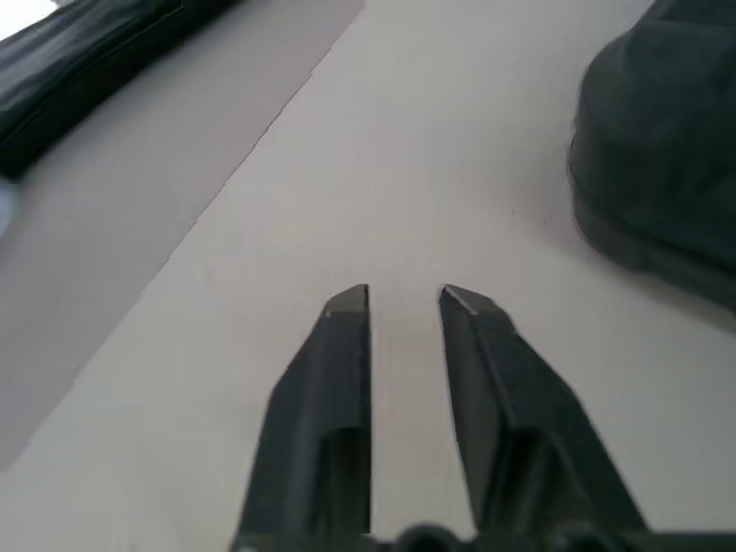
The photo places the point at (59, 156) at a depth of 32 centimetres.
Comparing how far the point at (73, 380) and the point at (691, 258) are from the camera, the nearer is the point at (691, 258).
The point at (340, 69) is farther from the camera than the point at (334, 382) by 18 centimetres.
